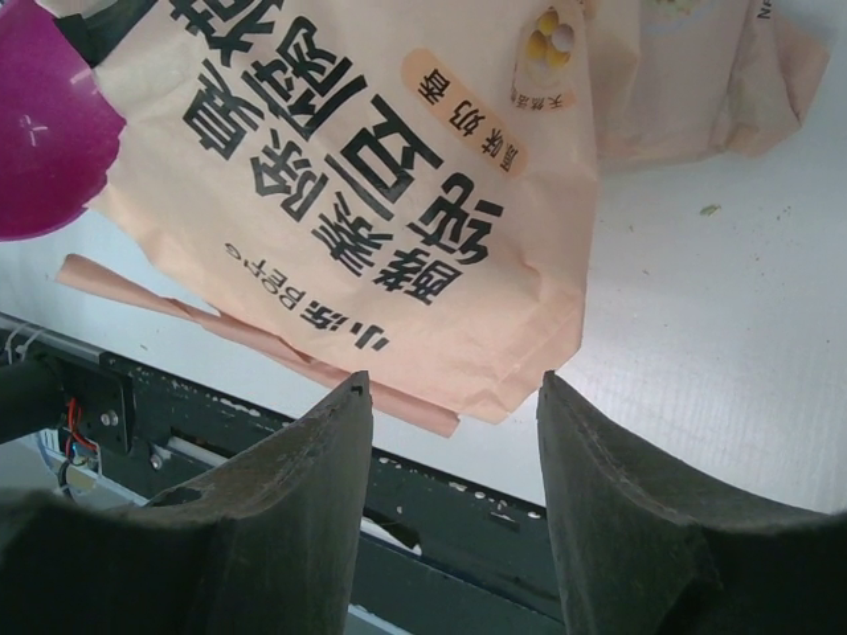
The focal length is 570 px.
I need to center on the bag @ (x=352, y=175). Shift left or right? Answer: Left
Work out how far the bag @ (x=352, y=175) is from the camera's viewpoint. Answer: 168 mm
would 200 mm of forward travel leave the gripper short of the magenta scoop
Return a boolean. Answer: False
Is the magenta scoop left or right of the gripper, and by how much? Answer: 160 mm left
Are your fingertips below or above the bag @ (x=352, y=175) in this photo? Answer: Below
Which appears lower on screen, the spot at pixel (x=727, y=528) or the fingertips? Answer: The spot at pixel (x=727, y=528)
